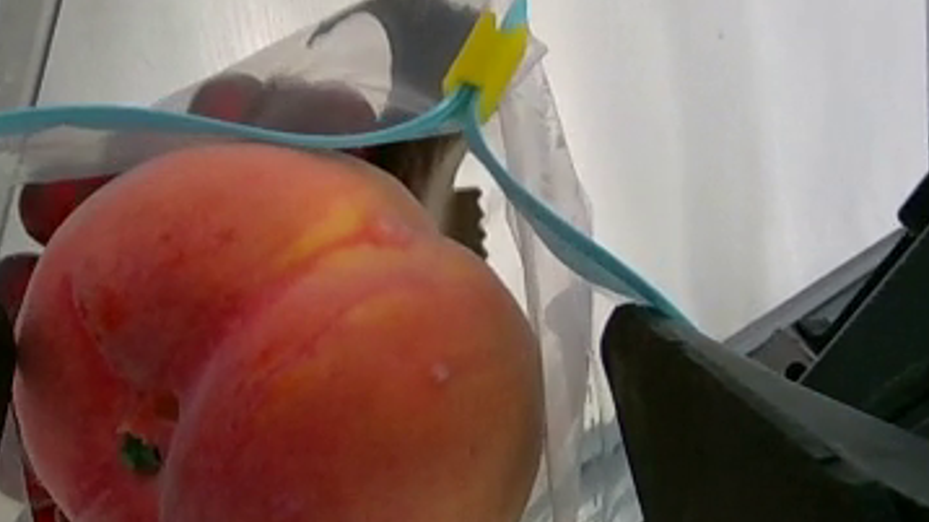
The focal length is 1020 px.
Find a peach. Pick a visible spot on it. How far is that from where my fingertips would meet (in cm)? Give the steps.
Where the fingertips would meet: at (315, 325), depth ~ 14.9 cm
Peach: at (281, 403), depth ~ 12.2 cm
Ahead = object depth - fingertip depth = 12.2 - 14.9 = -2.7 cm
Right of the fingertips ~ -0.4 cm
Down from the fingertips ~ 0.6 cm
Total distance = sqrt(ahead**2 + right**2 + down**2) = sqrt((-2.7)**2 + (-0.4)**2 + 0.6**2) = 2.8 cm
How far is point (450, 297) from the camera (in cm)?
13.1
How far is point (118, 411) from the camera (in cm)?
13.3
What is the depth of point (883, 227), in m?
0.722
